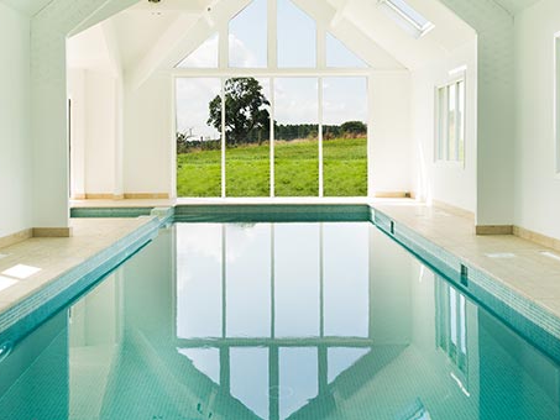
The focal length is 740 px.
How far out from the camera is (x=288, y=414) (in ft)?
11.7

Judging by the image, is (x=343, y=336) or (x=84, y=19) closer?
(x=343, y=336)

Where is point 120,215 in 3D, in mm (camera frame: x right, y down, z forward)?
(-2721, 95, 12667)

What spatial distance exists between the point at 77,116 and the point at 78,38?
1852mm

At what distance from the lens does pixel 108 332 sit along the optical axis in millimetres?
5303

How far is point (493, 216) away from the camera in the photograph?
30.1 ft

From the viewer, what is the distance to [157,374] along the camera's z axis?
13.7 feet

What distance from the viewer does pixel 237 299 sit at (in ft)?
21.0

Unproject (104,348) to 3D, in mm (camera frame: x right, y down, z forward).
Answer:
(-1147, 909, 4851)

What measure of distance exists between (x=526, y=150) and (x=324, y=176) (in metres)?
9.34

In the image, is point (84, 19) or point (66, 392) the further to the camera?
point (84, 19)

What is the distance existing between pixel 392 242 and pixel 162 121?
649cm

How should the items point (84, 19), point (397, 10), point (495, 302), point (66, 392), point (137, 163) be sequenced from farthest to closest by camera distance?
point (137, 163) → point (397, 10) → point (84, 19) → point (495, 302) → point (66, 392)

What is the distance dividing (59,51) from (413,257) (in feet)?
16.2

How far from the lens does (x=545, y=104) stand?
8.25m

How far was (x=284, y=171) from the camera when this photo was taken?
58.2 feet

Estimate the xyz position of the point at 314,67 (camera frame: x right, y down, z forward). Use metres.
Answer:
(0.70, -2.89, 15.08)

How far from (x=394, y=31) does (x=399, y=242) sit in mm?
4840

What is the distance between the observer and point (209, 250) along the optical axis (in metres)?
9.44

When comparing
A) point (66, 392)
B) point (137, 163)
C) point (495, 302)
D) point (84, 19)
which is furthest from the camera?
point (137, 163)

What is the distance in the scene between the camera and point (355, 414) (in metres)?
3.56

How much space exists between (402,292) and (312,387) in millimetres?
2961
